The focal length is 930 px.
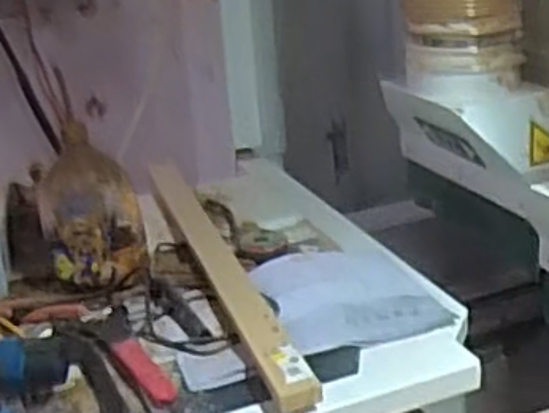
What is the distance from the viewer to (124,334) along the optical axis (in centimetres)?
101.6

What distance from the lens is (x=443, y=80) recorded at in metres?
1.16

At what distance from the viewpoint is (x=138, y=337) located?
101.1 centimetres

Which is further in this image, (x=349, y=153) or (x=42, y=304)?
(x=349, y=153)

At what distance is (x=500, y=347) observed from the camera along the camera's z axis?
135.8 cm

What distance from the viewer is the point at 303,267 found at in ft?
3.73

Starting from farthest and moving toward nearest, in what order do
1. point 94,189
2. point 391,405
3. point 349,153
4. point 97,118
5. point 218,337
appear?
point 97,118 > point 349,153 > point 94,189 > point 218,337 > point 391,405

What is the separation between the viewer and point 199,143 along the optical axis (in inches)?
67.06

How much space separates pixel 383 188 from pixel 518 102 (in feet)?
2.69

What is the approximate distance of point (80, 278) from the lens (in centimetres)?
112.3

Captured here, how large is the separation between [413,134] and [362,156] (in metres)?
0.59

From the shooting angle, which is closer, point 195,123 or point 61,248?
point 61,248

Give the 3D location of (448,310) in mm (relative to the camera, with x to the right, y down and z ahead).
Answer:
(193, 115, 1026)

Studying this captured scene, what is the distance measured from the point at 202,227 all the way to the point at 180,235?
33 millimetres

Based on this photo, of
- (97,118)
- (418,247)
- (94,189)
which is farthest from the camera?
(97,118)

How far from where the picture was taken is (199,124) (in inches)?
66.82

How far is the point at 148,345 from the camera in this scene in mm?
997

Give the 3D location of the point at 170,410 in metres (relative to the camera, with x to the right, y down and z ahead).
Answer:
(-0.097, 0.190, 0.888)

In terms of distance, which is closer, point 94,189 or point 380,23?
point 94,189

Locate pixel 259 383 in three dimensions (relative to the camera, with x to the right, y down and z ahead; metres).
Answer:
(-0.014, 0.174, 0.928)

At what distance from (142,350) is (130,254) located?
0.17 m

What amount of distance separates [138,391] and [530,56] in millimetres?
661

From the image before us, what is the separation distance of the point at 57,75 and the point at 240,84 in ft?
4.16
